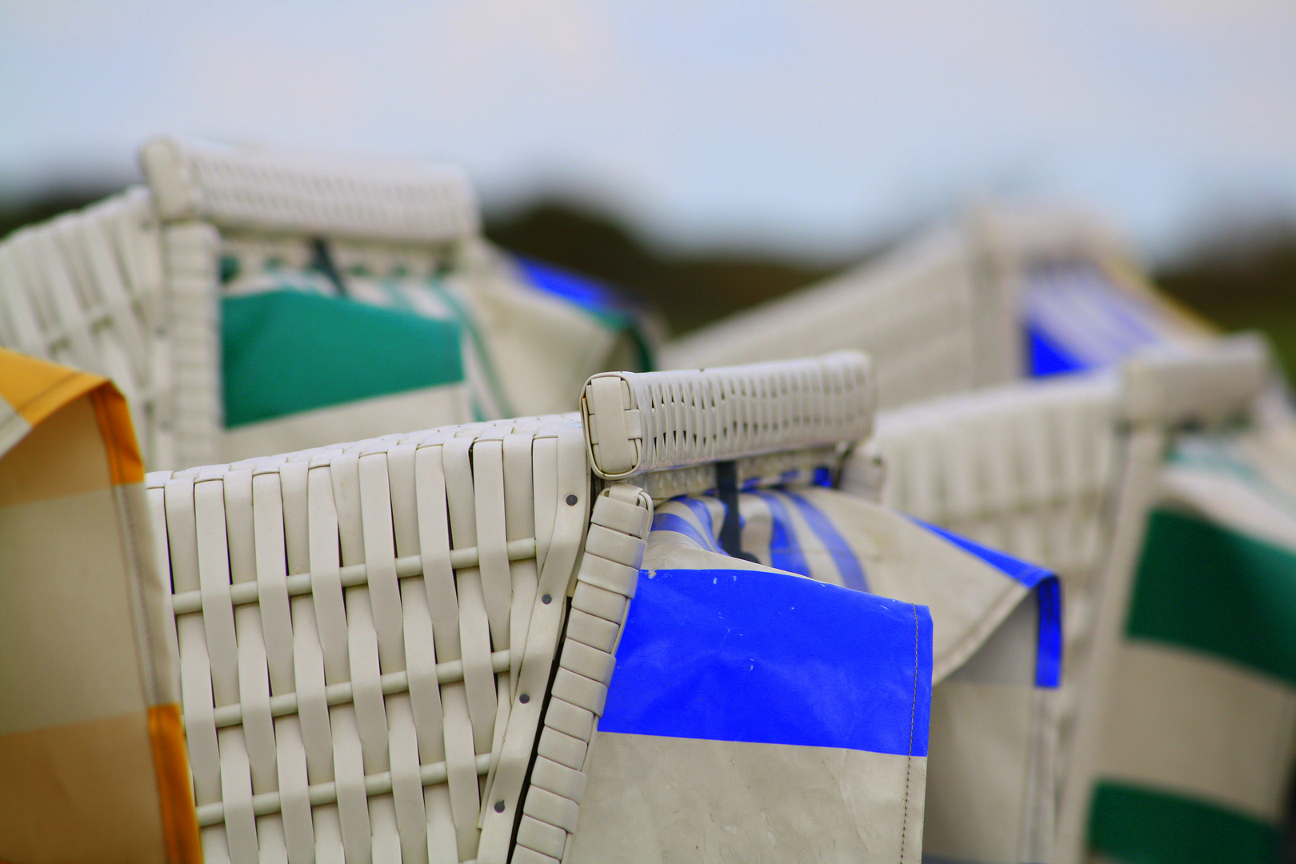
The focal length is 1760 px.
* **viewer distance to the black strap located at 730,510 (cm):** 165.2
